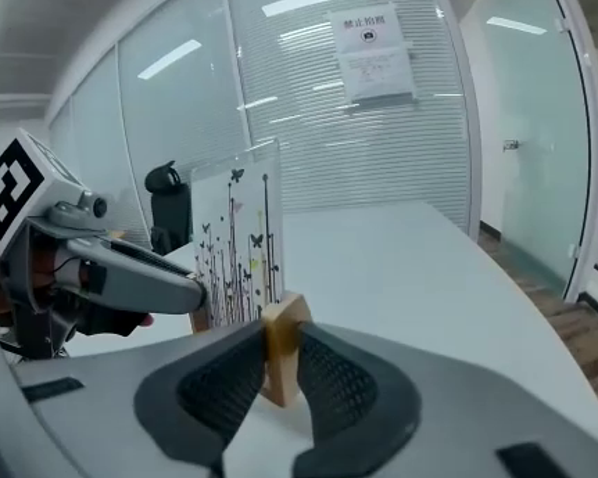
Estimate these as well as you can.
Relative to the camera, the wooden block at <286, 345> sits at a depth of 114 millimeters.
Relative to the camera, point <261, 85> sits at a depth of 912 millimeters.
Relative to the camera, the printed card at <236, 237> sits at a depth of 110 millimeters.
Relative to the camera, point <269, 201> sits at a depth of 97 millimeters.
Relative to the camera, point <457, 334> sits at a depth of 246 millimeters.
Relative to the camera, point <260, 129> sits at a depth of 1003 millimeters.
